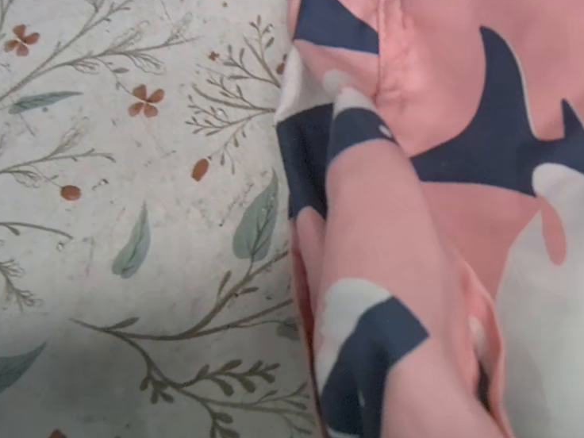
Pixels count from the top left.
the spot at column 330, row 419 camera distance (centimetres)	11.0
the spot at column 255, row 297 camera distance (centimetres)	18.6
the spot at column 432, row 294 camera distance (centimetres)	10.0
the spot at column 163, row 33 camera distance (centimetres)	22.6
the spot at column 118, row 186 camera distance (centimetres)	21.2
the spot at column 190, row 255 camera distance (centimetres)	19.7
